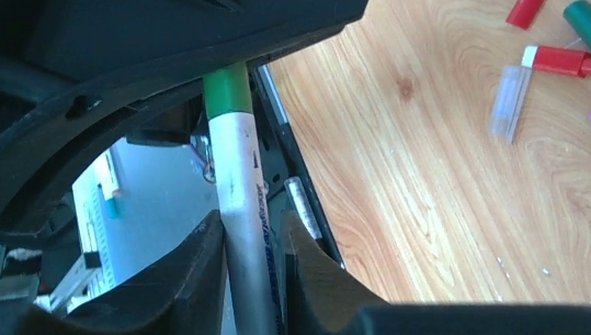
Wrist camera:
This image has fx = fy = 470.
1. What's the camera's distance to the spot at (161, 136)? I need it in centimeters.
37.3cm from the camera.
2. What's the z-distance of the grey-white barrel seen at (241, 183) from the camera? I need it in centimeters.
Roughly 12.5cm from the viewpoint.
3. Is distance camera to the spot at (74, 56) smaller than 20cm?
yes
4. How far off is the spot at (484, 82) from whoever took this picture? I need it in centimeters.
Maybe 29.0cm.
